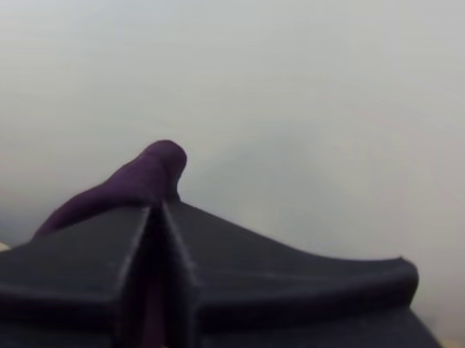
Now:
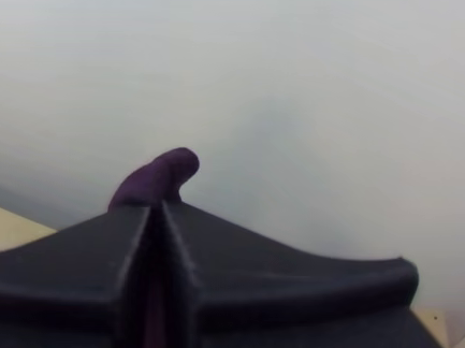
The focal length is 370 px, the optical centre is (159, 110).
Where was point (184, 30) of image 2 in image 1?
[201, 73]
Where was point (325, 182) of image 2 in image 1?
[343, 222]
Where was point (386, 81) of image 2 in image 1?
[405, 121]
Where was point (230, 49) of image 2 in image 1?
[248, 93]
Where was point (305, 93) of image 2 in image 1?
[324, 136]
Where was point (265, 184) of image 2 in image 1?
[282, 226]
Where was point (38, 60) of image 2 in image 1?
[50, 100]
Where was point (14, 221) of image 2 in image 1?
hidden
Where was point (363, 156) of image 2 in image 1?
[381, 196]
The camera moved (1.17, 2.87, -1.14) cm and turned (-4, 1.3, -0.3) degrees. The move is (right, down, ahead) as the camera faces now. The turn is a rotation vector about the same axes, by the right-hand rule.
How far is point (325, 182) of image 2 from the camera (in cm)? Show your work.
In image 1: (343, 222)
Lens distortion: too large to triangulate
Depth by eye ≈ 54.9 cm
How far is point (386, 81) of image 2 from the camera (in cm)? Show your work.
In image 1: (405, 121)
Lens distortion: too large to triangulate
Depth by eye ≈ 45.2 cm
